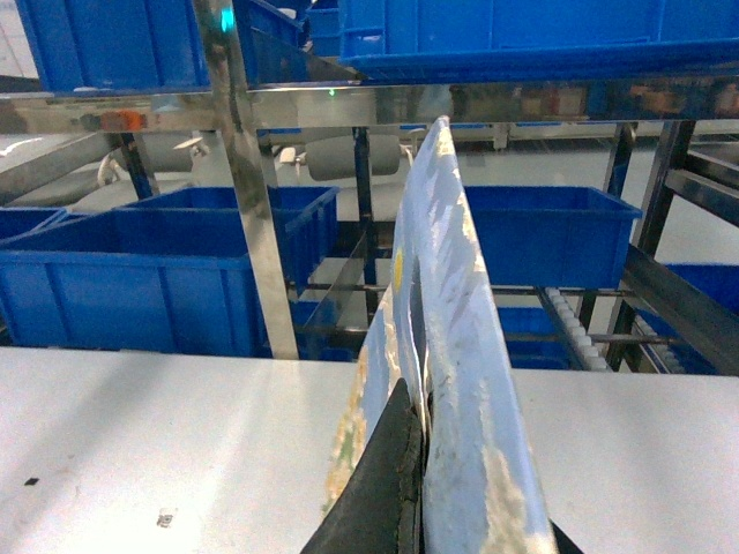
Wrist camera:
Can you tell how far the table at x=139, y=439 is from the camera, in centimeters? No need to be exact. 53 centimeters
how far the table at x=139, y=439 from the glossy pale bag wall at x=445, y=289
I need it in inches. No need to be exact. 22 inches
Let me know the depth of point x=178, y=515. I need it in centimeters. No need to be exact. 45 centimeters
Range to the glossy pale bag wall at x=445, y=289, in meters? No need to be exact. 0.09 meters
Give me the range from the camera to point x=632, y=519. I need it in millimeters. 426 millimeters
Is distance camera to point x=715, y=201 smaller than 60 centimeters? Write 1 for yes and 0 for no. 0
